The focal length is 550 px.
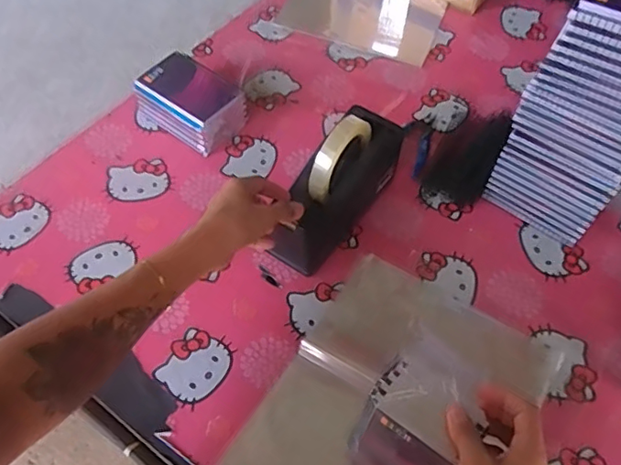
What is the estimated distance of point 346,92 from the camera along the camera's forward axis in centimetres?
86.5

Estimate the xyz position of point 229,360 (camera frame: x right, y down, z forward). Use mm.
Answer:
(-92, 146, 612)

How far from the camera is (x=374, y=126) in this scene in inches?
27.48

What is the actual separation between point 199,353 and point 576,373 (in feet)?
1.400

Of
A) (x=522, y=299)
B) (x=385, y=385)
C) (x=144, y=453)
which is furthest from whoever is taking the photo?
(x=522, y=299)

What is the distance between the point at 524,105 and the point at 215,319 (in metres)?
0.419

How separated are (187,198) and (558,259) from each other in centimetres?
49.0

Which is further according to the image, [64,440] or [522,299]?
[64,440]

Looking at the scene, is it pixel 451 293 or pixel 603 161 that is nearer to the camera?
pixel 603 161

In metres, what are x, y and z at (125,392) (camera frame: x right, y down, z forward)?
(-0.201, 0.173, 0.578)

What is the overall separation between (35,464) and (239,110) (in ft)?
3.655

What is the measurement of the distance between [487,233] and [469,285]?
0.273 ft

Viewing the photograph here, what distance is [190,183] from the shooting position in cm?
76.5

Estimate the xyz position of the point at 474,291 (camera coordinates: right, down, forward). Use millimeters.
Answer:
(200, 73, 669)

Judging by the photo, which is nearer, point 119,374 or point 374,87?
point 119,374

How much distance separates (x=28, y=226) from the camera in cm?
71.5

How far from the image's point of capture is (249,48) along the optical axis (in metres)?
0.928

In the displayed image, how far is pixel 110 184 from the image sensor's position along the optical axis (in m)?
0.757

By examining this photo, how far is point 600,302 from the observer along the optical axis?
0.666 meters

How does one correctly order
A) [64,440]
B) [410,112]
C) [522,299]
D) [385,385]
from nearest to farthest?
[385,385]
[522,299]
[410,112]
[64,440]

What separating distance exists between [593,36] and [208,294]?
0.476 metres

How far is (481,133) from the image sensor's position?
812 millimetres

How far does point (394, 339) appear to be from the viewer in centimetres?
63.4
